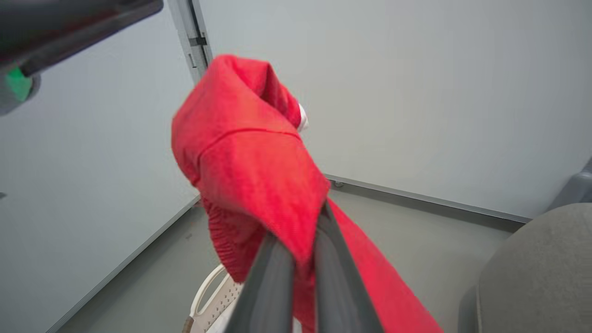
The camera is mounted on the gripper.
Q: Pick the farther one: the point at (408, 18) or the point at (514, 245).
A: The point at (408, 18).
Q: Which is the closer of the two, the point at (368, 151) or the point at (396, 194)?
A: The point at (368, 151).
Q: Of the two, the point at (525, 140) and the point at (242, 24), which is closest to the camera?
A: The point at (525, 140).
Q: Let me know the depth of the point at (132, 181). In meters, please.
A: 0.522 m.
